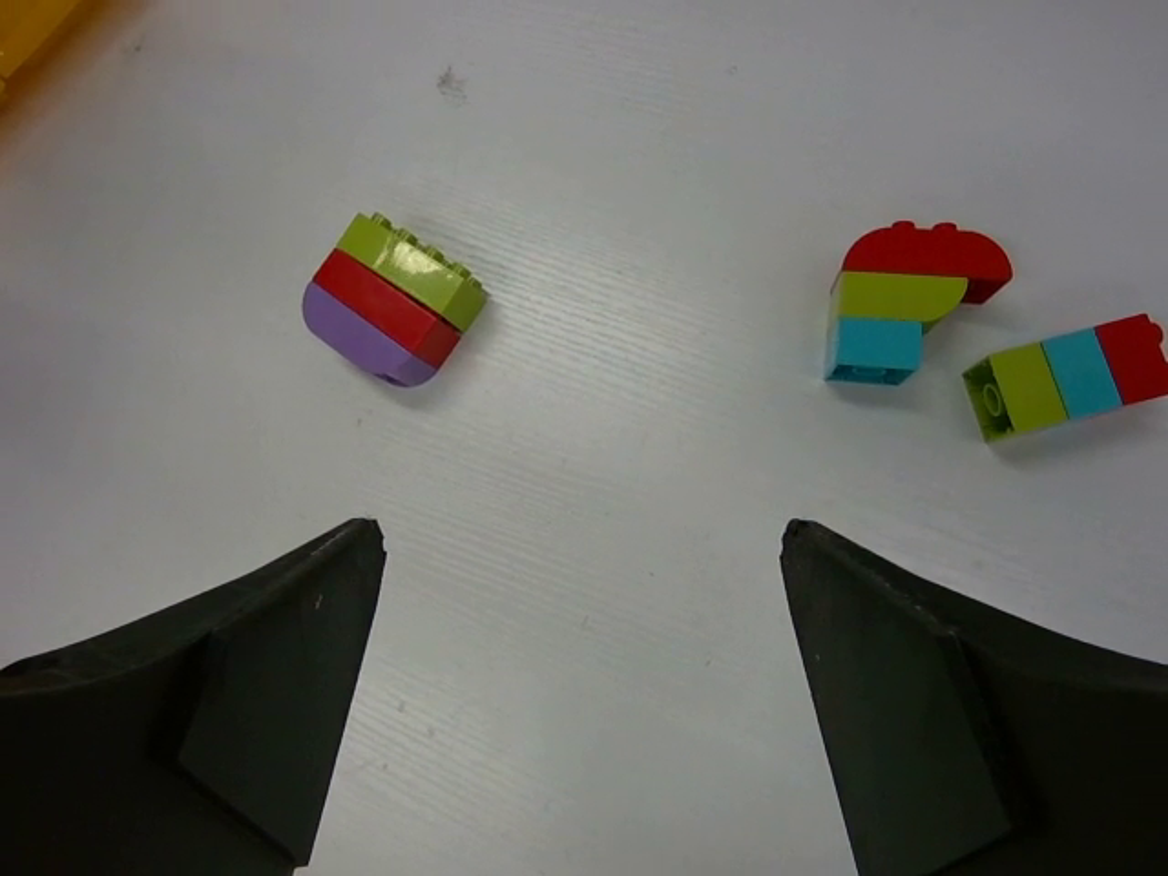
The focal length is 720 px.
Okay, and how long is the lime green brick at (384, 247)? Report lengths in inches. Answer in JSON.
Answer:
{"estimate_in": 2.7}
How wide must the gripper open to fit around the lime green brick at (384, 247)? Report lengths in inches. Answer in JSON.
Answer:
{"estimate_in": 0.9}
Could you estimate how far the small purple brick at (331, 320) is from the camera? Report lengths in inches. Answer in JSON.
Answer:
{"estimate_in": 12.6}
